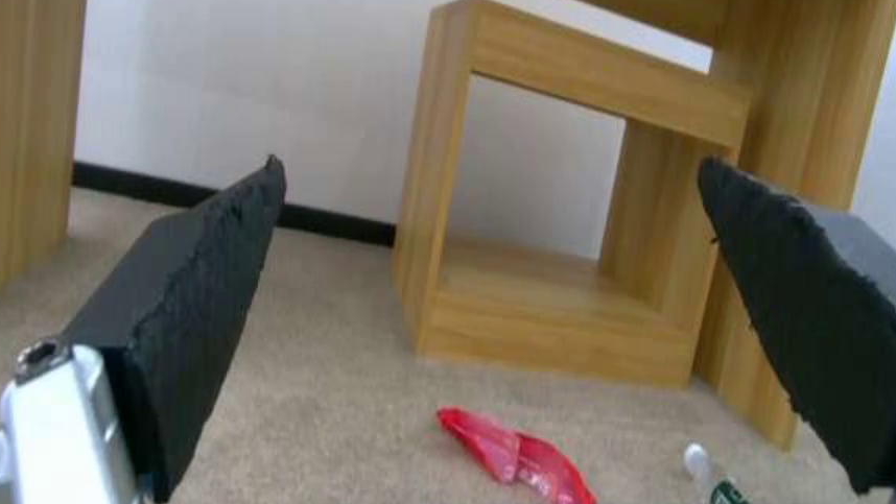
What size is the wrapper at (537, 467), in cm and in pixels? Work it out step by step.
Actual size ≈ 21.5 cm
Endpoints: (439, 424), (593, 492)
Apparent size = √((593 − 439)² + (492 − 424)²) = 168 px
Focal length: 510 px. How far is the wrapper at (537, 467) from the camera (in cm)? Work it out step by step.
Distance from the camera = focal length × actual size ÷ apparent size = 510 × 21.5 ÷ 168 = 65.3 cm
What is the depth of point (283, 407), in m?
0.693
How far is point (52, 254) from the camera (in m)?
0.876
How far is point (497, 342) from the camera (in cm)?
93.9
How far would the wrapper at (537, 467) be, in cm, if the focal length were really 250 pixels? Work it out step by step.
Distance from the camera = focal length × actual size ÷ apparent size = 250 × 21.5 ÷ 168 = 32.0 cm
